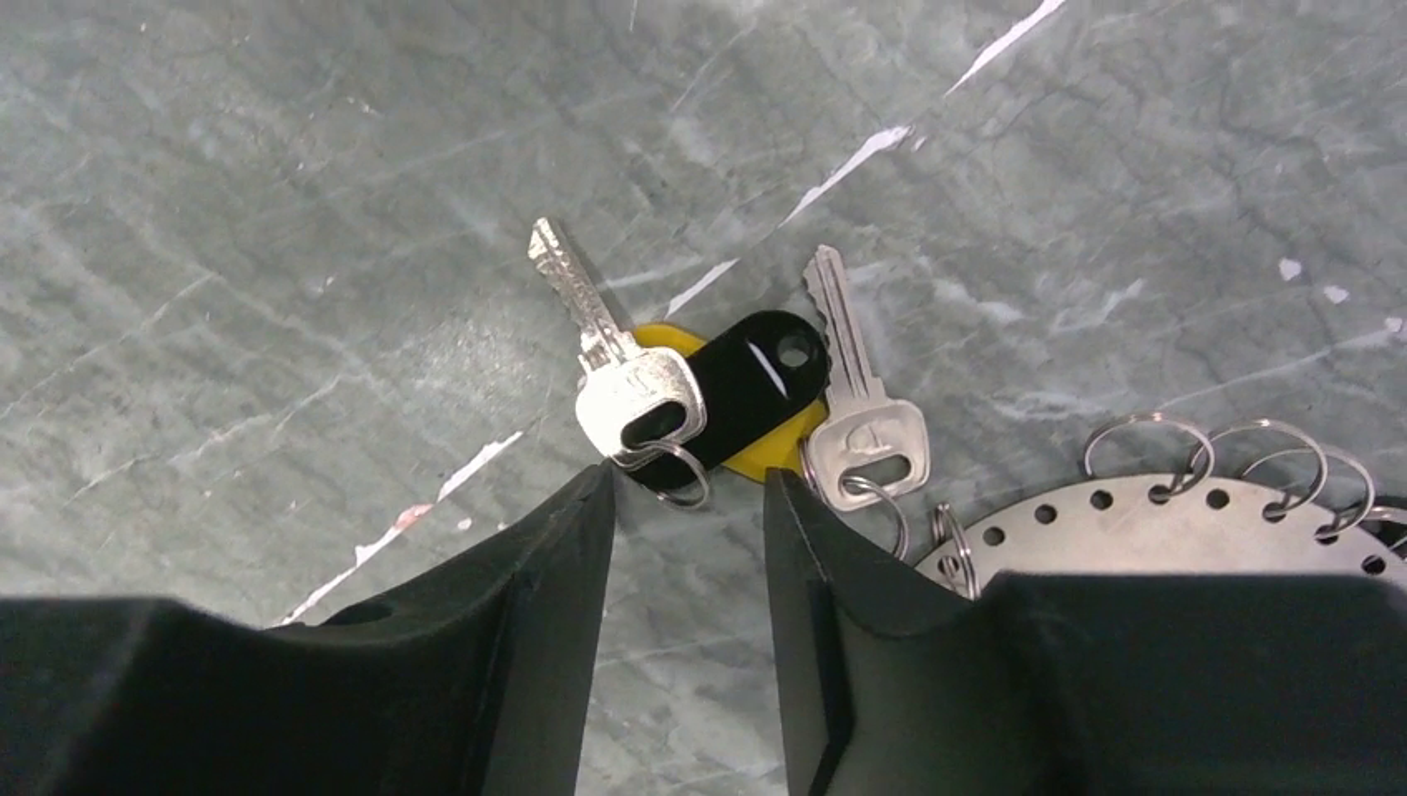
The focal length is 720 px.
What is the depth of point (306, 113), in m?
0.141
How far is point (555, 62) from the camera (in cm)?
13.7
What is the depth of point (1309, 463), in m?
0.147
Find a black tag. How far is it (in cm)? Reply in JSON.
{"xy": [759, 368], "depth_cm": 14.1}
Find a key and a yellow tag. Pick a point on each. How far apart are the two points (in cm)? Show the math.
Key: at (637, 398), depth ≈ 14.3 cm
Yellow tag: at (774, 451), depth ≈ 14.8 cm
Offset across the image ≈ 2.9 cm
Depth offset = 14.8 - 14.3 = 0.5 cm
Total distance = sqrt(offset across the image^2 + depth offset^2) = sqrt(2.9^2 + 0.5^2) = 2.9 cm
